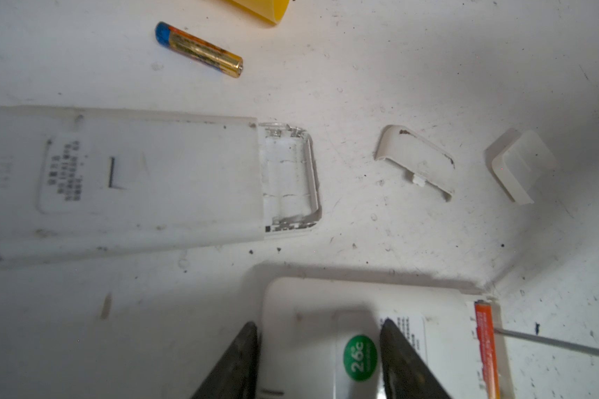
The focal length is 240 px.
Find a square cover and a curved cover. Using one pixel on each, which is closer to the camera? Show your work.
Square cover: pixel (523, 166), depth: about 17.3 cm
Curved cover: pixel (415, 159), depth: about 13.9 cm
Depths: 13.9 < 17.3
Answer: curved cover
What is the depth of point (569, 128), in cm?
21.9
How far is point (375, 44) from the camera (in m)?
0.17
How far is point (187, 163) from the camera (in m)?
0.10
